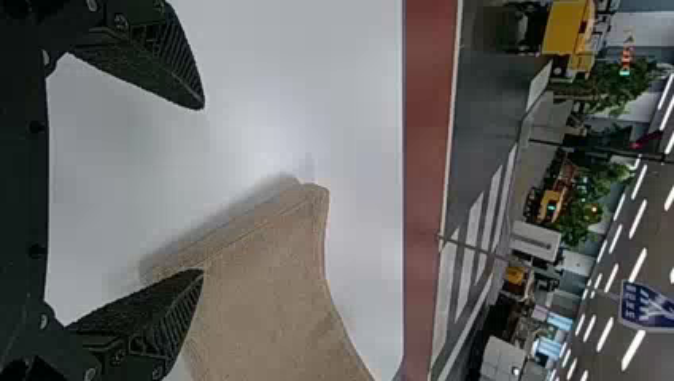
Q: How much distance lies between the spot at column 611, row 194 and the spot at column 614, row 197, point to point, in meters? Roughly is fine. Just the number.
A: 0.12
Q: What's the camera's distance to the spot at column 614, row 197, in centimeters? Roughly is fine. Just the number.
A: 1006
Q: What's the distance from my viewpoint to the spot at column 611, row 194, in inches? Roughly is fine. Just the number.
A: 399
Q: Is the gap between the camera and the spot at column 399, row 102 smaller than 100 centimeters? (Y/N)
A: Y
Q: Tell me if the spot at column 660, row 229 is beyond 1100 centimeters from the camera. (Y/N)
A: N
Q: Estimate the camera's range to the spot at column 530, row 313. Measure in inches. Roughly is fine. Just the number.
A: 340
